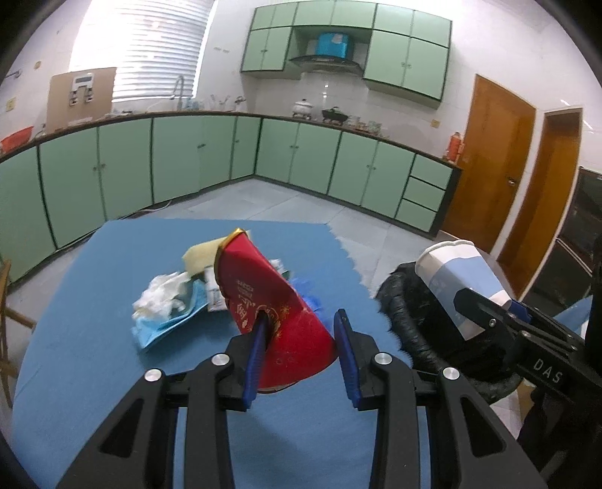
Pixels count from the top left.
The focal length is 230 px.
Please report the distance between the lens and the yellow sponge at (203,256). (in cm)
27.6 centimetres.

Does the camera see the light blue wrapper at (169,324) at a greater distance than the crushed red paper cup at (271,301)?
Yes.

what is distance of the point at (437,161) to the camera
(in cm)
165.3 centimetres.

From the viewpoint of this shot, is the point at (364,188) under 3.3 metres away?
Yes.

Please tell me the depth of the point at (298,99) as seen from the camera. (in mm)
2386 millimetres.

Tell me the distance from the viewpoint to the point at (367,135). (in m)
1.853 metres.

